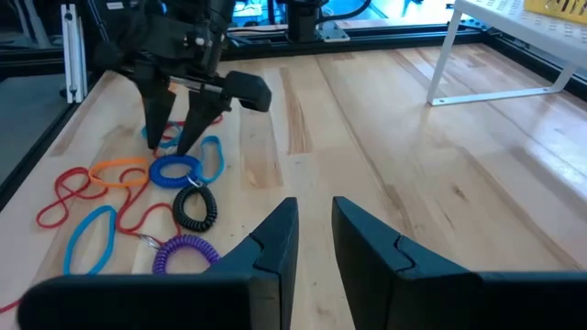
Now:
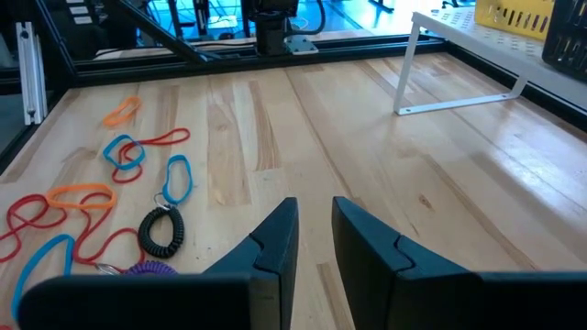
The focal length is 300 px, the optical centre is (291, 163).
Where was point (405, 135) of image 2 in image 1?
[439, 125]
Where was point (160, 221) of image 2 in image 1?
[196, 197]
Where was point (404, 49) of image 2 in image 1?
[439, 38]
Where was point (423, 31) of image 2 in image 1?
[460, 20]
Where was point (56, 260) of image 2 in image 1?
[100, 229]
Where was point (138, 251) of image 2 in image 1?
[174, 225]
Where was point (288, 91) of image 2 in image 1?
[319, 78]
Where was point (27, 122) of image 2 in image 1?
[69, 100]
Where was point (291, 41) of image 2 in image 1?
[322, 28]
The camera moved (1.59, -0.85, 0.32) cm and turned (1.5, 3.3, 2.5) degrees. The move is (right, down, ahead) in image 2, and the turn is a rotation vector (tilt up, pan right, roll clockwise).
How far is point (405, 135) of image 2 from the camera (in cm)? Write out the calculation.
Same point in image 1: (439, 125)
Lens distortion: small
Corrected for the turn = (439, 125) rotated by (-1.5, -3.3, -2.5) degrees = (416, 128)
Disparity in x = 416 - 405 = 11 px
Pixels from centre = 416 - 291 = 125 px
Depth = (focal length × move right - pixels from centre × move ahead) / disparity = (300 × 1.59 - 125 × 0.32) / 11 = (477 - 40) / 11 = 437 / 11 = 39.7 cm
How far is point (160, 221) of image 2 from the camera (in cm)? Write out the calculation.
Same point in image 1: (196, 197)
Lens distortion: small
Corrected for the turn = (196, 197) rotated by (-1.5, -3.3, -2.5) degrees = (178, 210)
Disparity in x = 178 - 160 = 18 px
Pixels from centre = 178 - 291 = -113 px
Depth = (focal length × move right - pixels from centre × move ahead) / disparity = (300 × 1.59 - (-113) × 0.32) / 18 = (477 - (-36.16)) / 18 = 513.16 / 18 = 28.5 cm
